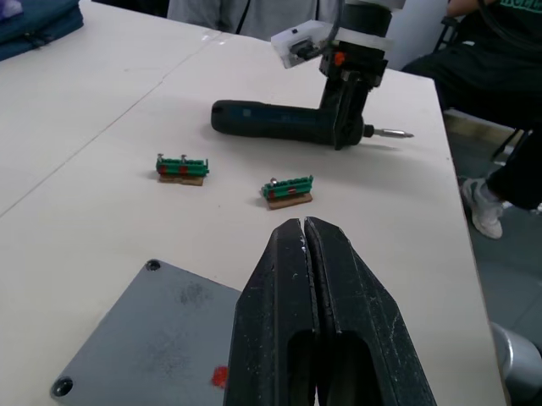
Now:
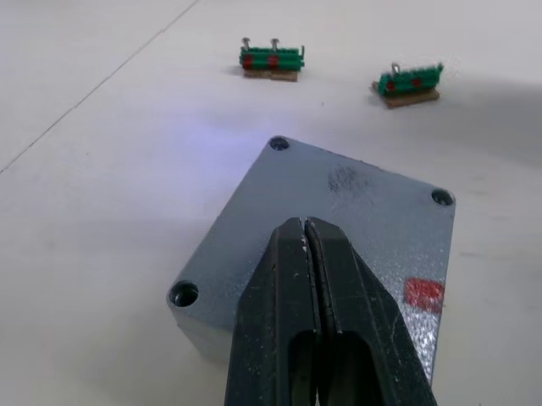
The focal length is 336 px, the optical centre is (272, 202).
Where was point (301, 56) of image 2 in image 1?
[205, 166]
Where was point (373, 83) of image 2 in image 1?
[262, 188]
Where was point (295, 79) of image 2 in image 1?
[200, 184]
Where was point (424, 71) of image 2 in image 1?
[299, 181]
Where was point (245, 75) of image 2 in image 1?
[159, 180]
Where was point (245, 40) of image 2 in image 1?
[159, 155]
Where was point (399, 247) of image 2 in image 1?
[217, 345]
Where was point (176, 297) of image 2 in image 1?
[58, 389]
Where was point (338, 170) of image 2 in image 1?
[189, 286]
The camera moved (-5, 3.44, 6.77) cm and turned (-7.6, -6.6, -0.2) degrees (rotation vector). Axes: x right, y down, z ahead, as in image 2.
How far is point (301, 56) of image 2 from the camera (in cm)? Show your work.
In image 1: (205, 166)
Lens distortion: small
Corrected for the turn = (205, 166) rotated by (7.6, 6.6, 0.2) degrees = (244, 121)
Shift in y = 121 - 56 = 65 px
Pixels from centre = 121 - 202 = -81 px
Depth = (focal length × move down - pixels from centre × move ahead) / shift = (336 × 3.44 - (-81) × 6.77) / 65 = (1155.84 - (-548.37)) / 65 = 1704.21 / 65 = 26.2 cm
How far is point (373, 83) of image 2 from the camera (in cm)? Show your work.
In image 1: (262, 188)
Lens distortion: small
Corrected for the turn = (262, 188) rotated by (7.6, 6.6, 0.2) degrees = (301, 143)
Shift in x = 301 - 373 = -72 px
Pixels from centre = 301 - 272 = 29 px
Depth = (focal length × move right - pixels from centre × move ahead) / shift = (336 × (-5) - 29 × 6.77) / (-72) = (-1680 - 196.33) / (-72) = -1876.33 / (-72) = 26.1 cm
